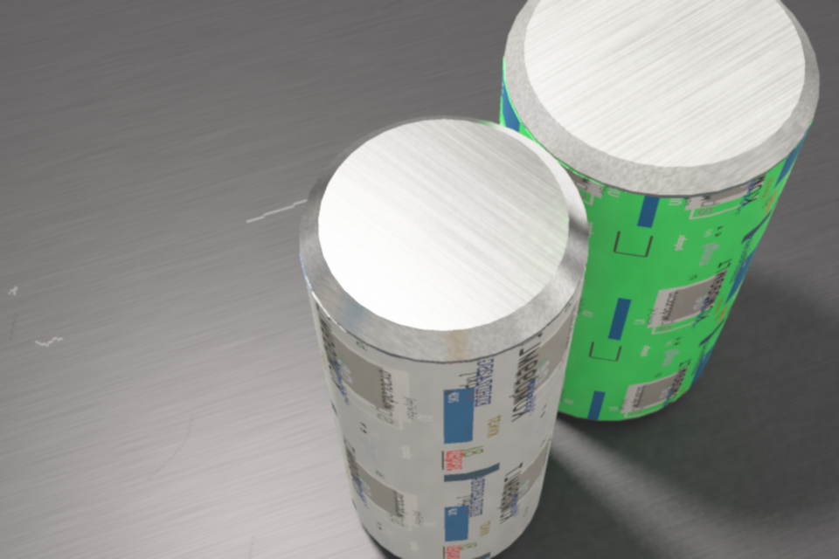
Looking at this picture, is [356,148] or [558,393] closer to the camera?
[356,148]

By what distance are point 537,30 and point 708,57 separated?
3.6 centimetres

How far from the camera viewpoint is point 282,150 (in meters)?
0.386

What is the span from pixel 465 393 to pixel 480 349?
0.015 m

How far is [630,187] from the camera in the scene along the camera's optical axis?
23.4 cm

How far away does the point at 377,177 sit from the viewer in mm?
218

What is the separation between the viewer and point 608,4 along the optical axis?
0.253 meters

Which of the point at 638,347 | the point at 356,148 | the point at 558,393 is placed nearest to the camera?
the point at 356,148

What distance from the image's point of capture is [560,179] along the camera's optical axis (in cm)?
21.8

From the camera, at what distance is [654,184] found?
0.765ft

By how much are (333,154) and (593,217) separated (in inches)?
6.11

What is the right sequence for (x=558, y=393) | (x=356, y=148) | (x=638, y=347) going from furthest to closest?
(x=638, y=347)
(x=558, y=393)
(x=356, y=148)

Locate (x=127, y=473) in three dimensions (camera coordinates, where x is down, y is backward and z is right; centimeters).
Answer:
(5.5, -33.2, -8.2)

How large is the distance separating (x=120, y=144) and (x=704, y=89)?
0.707 feet

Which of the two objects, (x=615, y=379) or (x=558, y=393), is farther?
(x=615, y=379)

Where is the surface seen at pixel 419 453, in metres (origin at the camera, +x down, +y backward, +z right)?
(0.036, -0.242, 0.000)

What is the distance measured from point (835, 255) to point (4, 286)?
0.837 feet

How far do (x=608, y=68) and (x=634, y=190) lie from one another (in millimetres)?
28

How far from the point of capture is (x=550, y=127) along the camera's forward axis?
239mm

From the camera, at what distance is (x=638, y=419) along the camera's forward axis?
1.105ft

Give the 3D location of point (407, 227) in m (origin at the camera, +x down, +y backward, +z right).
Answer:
(-0.009, -0.212, -0.002)

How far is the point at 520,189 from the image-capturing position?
216mm
